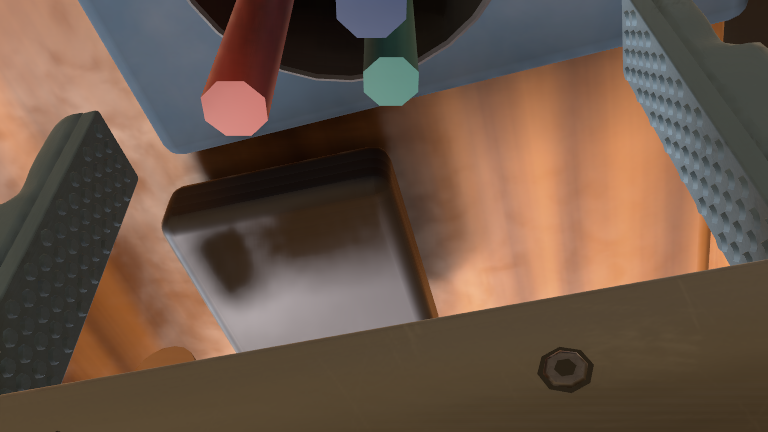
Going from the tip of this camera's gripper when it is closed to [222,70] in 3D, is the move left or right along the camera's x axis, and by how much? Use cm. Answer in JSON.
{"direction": "left", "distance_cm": 2.3}

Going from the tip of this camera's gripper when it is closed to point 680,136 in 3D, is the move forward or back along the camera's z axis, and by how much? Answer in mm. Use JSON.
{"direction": "back", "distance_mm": 33}

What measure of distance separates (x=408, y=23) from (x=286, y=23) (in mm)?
27

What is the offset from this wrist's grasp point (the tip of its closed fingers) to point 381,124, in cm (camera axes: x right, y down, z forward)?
(0.4, -2.5, 24.7)

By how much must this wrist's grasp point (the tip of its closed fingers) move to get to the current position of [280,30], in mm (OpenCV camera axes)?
(-15, -10, -10)

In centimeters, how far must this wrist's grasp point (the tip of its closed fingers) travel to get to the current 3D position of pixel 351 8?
4.0

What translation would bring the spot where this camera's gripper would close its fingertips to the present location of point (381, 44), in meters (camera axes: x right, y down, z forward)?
(0.005, -0.008, -0.008)

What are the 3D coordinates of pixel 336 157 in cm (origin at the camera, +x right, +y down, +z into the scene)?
(-2.6, -3.2, 38.3)

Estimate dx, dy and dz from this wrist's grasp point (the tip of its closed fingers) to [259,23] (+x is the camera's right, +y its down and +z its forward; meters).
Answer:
(-0.019, -0.010, -0.015)

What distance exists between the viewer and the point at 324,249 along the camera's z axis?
0.387 m

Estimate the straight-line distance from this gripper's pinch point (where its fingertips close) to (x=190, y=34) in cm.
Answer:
20.6

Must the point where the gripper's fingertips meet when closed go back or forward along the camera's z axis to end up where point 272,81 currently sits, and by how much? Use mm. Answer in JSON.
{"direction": "back", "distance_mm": 21}

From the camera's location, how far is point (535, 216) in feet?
1.459

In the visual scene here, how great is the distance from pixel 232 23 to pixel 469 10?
0.245 feet

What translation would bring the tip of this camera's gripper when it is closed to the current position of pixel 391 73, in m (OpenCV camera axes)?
(0.007, -0.002, -0.010)

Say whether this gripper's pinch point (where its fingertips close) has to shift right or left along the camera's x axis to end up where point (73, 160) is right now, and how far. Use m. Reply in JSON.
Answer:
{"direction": "left", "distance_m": 0.056}

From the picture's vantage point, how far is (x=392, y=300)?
0.414m

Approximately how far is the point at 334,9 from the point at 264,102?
118mm

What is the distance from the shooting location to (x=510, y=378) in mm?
63

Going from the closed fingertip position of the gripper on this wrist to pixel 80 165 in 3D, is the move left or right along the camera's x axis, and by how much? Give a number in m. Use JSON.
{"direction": "left", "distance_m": 0.055}
